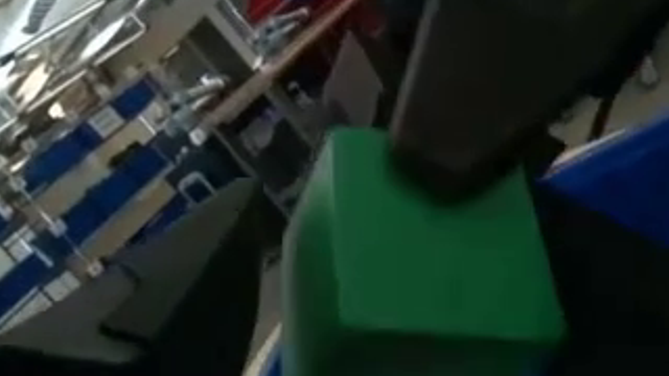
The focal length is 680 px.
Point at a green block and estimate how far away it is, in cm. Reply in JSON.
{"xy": [421, 297], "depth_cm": 8.8}
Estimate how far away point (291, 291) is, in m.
0.098
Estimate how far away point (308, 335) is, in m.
0.092
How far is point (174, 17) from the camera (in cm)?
520.1
